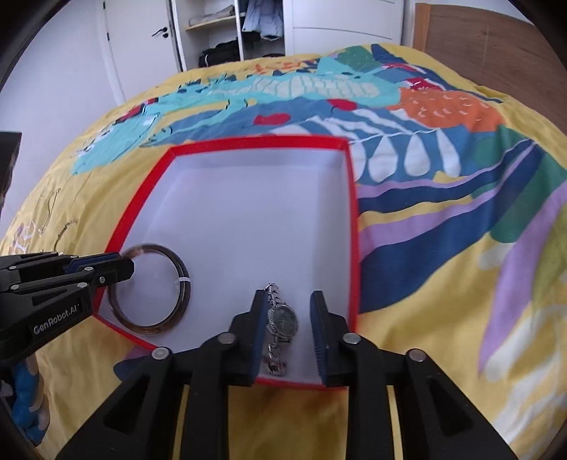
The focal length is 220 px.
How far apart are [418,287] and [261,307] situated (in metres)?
0.11

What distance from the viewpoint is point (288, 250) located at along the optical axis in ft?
0.57

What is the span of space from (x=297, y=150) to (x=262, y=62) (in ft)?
2.98

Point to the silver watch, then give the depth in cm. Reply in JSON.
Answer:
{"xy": [279, 325], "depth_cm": 13.4}

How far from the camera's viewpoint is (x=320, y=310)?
0.291 ft

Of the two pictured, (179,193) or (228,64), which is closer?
(179,193)

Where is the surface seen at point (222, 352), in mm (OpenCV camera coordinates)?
(-22, 37, 63)

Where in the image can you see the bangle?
[148,289]

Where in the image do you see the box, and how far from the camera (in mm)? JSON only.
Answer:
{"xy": [351, 197], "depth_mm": 160}

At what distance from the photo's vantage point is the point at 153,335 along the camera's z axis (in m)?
0.14

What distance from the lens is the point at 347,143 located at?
0.19 metres

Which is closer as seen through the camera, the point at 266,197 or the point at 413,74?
the point at 266,197

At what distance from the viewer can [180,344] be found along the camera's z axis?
13.5 cm

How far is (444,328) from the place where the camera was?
0.369ft

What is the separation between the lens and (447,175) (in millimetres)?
208

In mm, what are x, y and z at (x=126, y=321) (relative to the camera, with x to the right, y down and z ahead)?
(-129, 64, 130)

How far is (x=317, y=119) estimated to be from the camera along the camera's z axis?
0.29 meters

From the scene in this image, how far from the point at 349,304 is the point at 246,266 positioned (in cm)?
8.6
